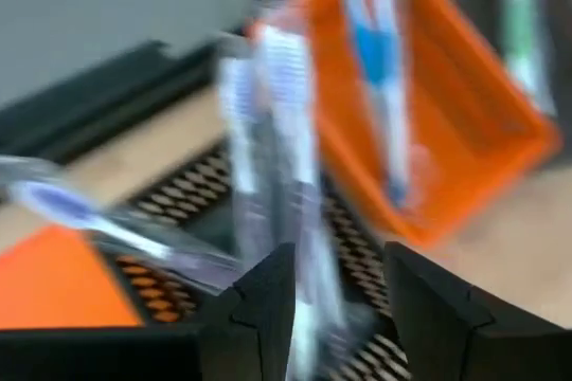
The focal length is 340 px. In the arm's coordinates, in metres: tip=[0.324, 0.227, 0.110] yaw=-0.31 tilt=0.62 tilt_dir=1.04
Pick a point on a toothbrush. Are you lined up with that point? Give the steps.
Toothbrush: pixel (523, 28)
Going straight down, the gripper lands at: (307, 264)
Offset right in the image: about 0.152 m
Offset up in the image: about 0.162 m
Image right, in the arm's axes = (cos(yaw), sin(yaw)) = (cos(-0.31), sin(-0.31)) = (0.952, -0.305)
Image up, in the arm's axes = (-sin(yaw), cos(yaw)) = (0.305, 0.952)
Move = offset right * image right + offset up * image up = 0.152 * (0.952, -0.305) + 0.162 * (0.305, 0.952) = (0.194, 0.108) m
New position = tip + move = (0.324, 0.227) + (0.194, 0.108) = (0.518, 0.335) m
Distance to move = sqrt(0.194^2 + 0.108^2) = 0.222 m
Lined up (within 0.02 m)? 0.222 >= 0.02, so no
